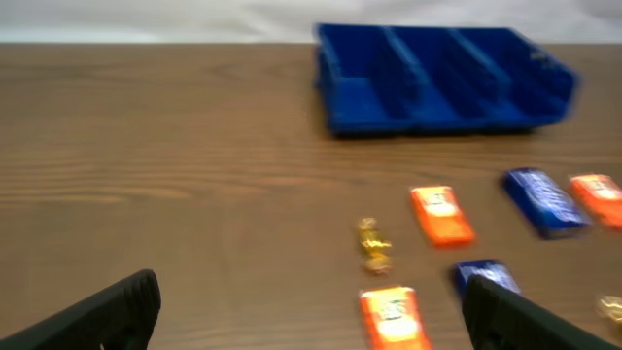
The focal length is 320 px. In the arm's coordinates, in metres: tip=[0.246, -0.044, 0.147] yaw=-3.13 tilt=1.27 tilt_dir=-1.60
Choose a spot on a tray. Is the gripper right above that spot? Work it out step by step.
Tray: pixel (428, 121)
Going straight down, the gripper lands: below the picture
Gap right in the picture ~ 0.139 m
Gap up in the picture ~ 0.271 m
Picture right, in the arm's axes = (cos(yaw), sin(yaw)) = (cos(-3.13), sin(-3.13)) = (-1.000, -0.012)
Picture up, in the arm's axes = (-sin(yaw), cos(yaw)) = (0.012, -1.000)
Move = gap right * picture right + gap up * picture up = 0.139 * (-1.000, -0.012) + 0.271 * (0.012, -1.000) = (-0.136, -0.273) m
Target = tip + move = (0.246, -0.044) + (-0.136, -0.273) = (0.110, -0.317) m
Length of the move = sqrt((-0.136)**2 + (-0.273)**2) = 0.305 m
Lined up (within 0.02 m)? 0.305 >= 0.02, so no
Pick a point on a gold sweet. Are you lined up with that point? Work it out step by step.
Gold sweet: pixel (371, 246)
Going straight down, the gripper lands: below the picture
Gap right in the picture ~ 0.064 m
Gap up in the picture ~ 0.114 m
Picture right, in the arm's axes = (cos(yaw), sin(yaw)) = (cos(-3.13), sin(-3.13)) = (-1.000, -0.012)
Picture up, in the arm's axes = (-sin(yaw), cos(yaw)) = (0.012, -1.000)
Move = gap right * picture right + gap up * picture up = 0.064 * (-1.000, -0.012) + 0.114 * (0.012, -1.000) = (-0.063, -0.115) m
Target = tip + move = (0.246, -0.044) + (-0.063, -0.115) = (0.183, -0.159) m
Length of the move = sqrt((-0.063)**2 + (-0.115)**2) = 0.131 m
Lined up (within 0.02 m)? 0.131 >= 0.02, so no
